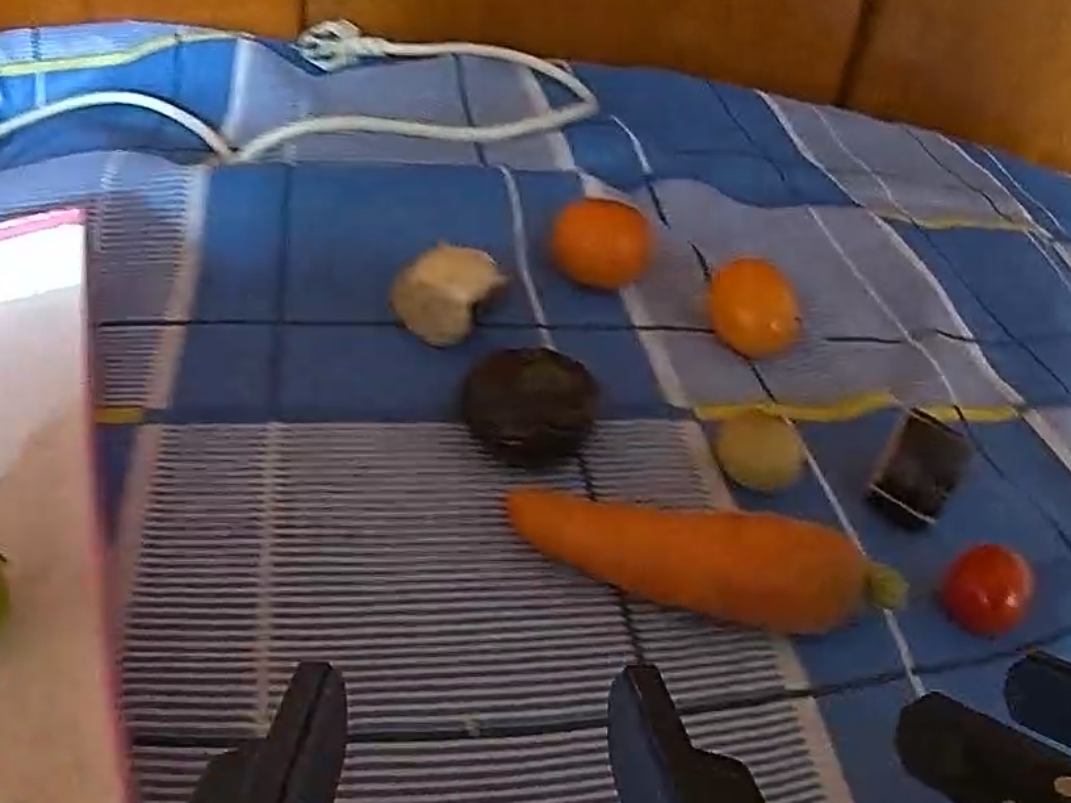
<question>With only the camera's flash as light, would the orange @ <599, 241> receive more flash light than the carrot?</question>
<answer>no</answer>
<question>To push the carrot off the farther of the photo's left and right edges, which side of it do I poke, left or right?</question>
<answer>right</answer>
